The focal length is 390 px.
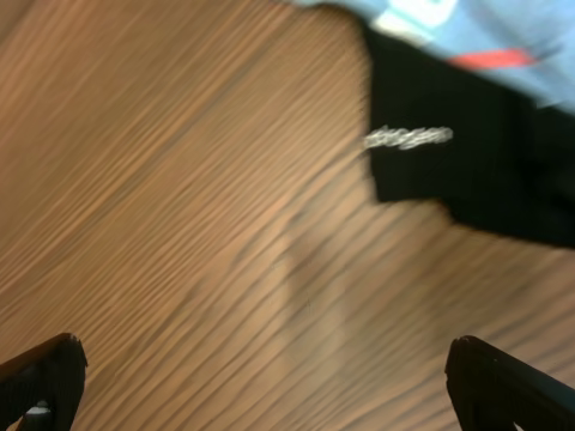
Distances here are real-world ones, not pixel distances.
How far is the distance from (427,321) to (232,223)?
12.8 cm

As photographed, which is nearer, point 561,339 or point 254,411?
point 561,339

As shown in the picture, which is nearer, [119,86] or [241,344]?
[241,344]

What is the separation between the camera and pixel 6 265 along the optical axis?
293 mm

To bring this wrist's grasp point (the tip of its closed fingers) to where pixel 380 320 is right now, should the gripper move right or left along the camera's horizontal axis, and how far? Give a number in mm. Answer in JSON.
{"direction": "right", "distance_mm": 59}

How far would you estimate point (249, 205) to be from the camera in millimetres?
246

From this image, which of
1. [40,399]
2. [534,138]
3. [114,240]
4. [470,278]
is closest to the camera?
[40,399]

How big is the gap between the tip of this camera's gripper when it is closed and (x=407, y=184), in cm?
14.8

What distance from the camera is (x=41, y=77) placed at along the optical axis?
0.29 metres

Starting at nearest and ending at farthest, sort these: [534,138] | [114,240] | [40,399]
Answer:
[40,399] < [534,138] < [114,240]

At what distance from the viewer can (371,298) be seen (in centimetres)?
22.7

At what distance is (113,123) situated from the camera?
27.1 centimetres

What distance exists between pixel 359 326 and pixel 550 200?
0.379 feet

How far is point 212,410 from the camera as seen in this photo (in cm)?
25.0

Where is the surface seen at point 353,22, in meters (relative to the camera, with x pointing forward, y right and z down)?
(0.230, 0.039, -0.114)

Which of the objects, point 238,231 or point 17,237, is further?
point 17,237

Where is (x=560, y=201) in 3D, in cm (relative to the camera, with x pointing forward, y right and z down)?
(18.6, 12.6, -0.6)

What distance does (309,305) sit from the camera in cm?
23.6

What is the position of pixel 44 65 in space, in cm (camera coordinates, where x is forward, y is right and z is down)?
(28.6, -18.7, -11.6)

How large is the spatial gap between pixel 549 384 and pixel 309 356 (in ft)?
0.58

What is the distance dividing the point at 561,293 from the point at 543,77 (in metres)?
0.11

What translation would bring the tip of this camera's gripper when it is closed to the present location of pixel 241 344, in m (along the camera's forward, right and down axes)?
(0.151, -0.024, 0.047)

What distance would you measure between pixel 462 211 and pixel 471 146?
34mm

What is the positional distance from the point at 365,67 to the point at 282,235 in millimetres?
110

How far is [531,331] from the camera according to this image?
20.8 centimetres

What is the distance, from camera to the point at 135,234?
10.45 inches

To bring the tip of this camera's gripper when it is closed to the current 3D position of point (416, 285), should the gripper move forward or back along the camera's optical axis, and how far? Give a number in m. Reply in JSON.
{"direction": "forward", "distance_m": 0.127}
